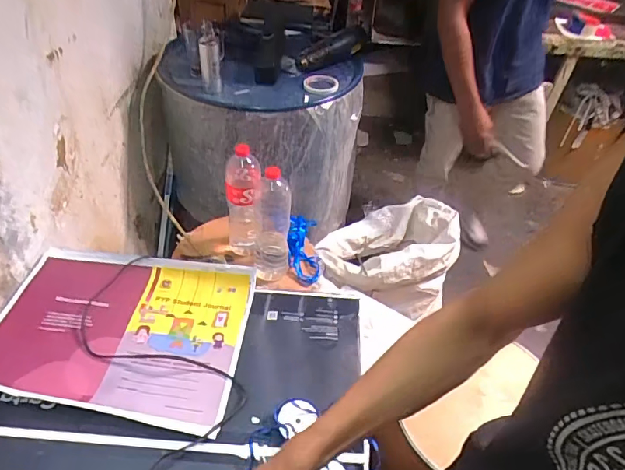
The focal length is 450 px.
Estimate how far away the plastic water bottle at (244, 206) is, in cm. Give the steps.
Edges: (243, 143), (243, 255)
Real size ≈ 27.3 cm
Size in the image = 255 - 143 = 112 px
Distance = focal length × real size / size in the image = 450 × 27.3 / 112 = 109.7 cm
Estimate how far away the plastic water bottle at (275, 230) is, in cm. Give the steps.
Edges: (274, 165), (269, 282)
Real size ≈ 27.7 cm
Size in the image = √((274 - 269)² + (282 - 165)²) = 117 px
Distance = focal length × real size / size in the image = 450 × 27.7 / 117 = 106.5 cm
